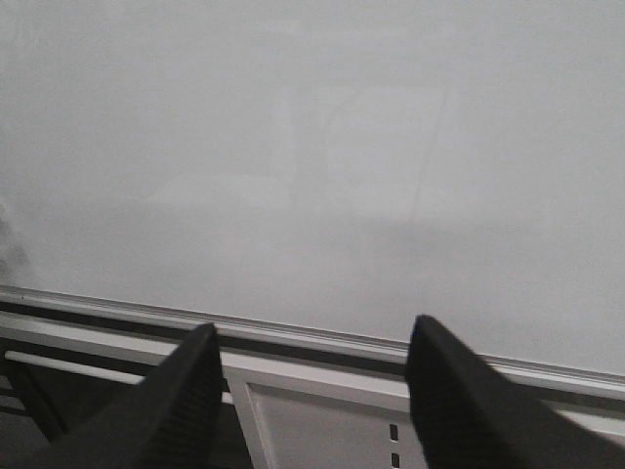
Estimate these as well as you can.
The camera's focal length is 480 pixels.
**In 3D, how far are the fingertips from the whiteboard at 313,147 (centimetres)? Leave out the unit.**
20.6

